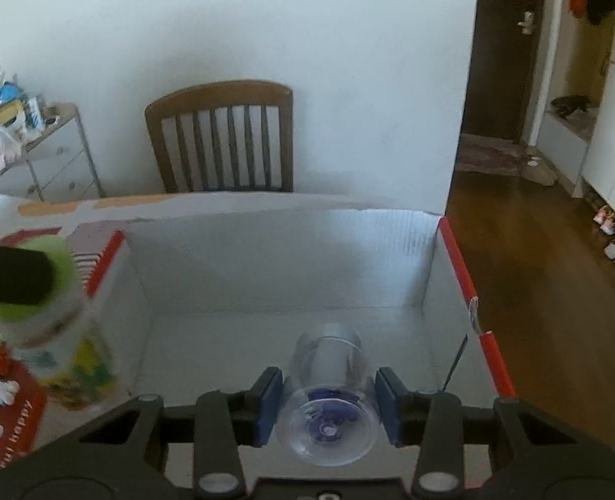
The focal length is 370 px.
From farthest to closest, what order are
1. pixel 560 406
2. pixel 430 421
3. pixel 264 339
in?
pixel 560 406, pixel 264 339, pixel 430 421

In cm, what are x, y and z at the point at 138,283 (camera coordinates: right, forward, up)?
(-15.8, 32.3, -2.8)

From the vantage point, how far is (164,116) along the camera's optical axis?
3.364 ft

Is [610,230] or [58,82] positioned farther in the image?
[610,230]

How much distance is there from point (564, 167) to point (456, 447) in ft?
8.942

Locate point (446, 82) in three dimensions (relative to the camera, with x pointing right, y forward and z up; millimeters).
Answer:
(411, 997, 517)

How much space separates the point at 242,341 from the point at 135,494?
0.286m

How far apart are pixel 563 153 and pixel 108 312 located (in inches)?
106.87

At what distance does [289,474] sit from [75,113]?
1.316m

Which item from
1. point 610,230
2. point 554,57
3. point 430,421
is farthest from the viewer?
point 554,57

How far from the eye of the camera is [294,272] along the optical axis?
328 mm

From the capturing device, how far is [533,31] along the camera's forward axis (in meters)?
2.024

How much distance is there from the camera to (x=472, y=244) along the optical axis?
1648 millimetres

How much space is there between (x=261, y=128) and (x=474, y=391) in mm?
1055

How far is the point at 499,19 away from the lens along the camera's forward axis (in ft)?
6.623

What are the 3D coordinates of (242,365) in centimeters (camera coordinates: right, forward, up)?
(-5.7, 30.8, -9.9)

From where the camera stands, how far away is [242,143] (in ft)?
3.779

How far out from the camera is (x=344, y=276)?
0.330 metres

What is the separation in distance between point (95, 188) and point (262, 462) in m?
1.316

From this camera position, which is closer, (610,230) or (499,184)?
(610,230)

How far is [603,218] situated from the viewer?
1700 mm

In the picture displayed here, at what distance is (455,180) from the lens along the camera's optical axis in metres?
2.147

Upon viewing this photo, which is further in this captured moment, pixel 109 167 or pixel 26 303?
pixel 109 167
